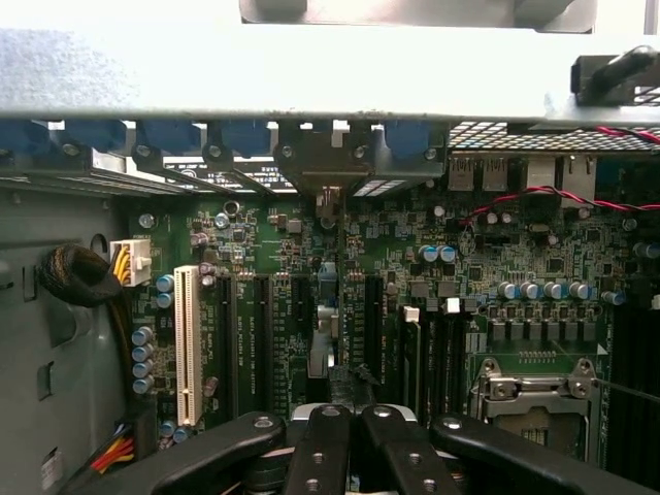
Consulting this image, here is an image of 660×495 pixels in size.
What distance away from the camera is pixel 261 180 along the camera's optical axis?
0.17 metres

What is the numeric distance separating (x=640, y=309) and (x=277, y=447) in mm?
232

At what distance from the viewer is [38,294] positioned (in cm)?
16.4

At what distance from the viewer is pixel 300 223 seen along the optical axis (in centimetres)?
22.4

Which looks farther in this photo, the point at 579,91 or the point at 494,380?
the point at 494,380

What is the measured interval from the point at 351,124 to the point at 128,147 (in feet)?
0.21

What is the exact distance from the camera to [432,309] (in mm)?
212

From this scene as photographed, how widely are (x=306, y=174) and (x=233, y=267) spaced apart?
12.0 centimetres

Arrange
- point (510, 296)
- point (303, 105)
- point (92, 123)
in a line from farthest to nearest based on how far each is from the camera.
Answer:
point (510, 296) > point (92, 123) > point (303, 105)

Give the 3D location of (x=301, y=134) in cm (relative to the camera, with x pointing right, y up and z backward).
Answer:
(-0.8, 3.3, -11.4)

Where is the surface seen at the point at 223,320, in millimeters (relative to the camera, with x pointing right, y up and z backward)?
(-59, -38, -225)

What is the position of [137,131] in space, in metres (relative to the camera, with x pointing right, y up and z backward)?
(-0.052, 0.033, -0.110)

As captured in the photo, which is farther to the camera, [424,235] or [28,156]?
[424,235]

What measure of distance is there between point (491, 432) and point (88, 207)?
198 mm

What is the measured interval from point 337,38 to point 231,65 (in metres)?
0.02

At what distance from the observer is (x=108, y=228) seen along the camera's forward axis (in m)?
0.22

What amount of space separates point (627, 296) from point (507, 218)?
0.09 m

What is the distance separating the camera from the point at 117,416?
222mm

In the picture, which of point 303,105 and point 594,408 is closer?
point 303,105

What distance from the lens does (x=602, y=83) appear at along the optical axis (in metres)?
0.07

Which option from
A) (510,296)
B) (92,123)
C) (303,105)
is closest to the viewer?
(303,105)

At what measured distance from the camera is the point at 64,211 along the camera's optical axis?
0.18 meters

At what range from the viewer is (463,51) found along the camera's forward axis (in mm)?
74
